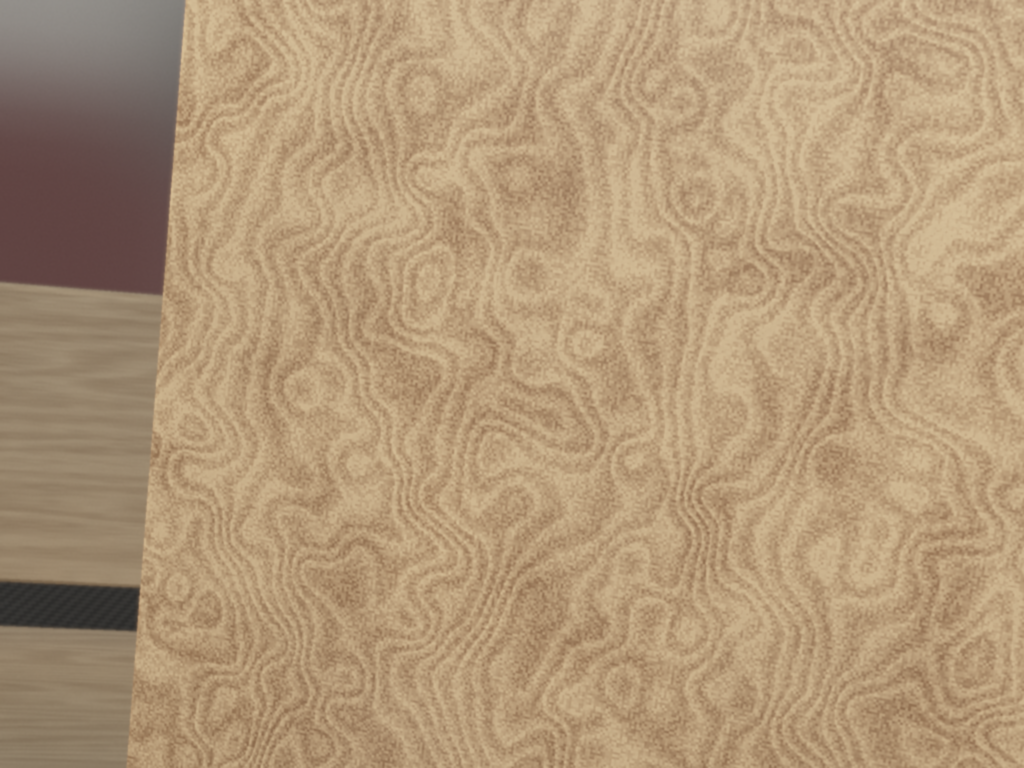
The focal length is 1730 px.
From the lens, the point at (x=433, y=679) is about 312 millimeters away.
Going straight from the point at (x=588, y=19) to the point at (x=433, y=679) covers 120 millimeters.
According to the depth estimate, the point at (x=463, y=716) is 312 millimeters from the camera.
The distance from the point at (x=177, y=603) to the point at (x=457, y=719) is 57 millimeters.
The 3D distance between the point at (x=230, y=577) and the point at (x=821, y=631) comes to 108 millimeters.
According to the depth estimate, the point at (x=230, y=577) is 320 millimeters from the camera.
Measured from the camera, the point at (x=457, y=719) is 312 millimeters away.
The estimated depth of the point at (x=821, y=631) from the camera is 292 millimeters.
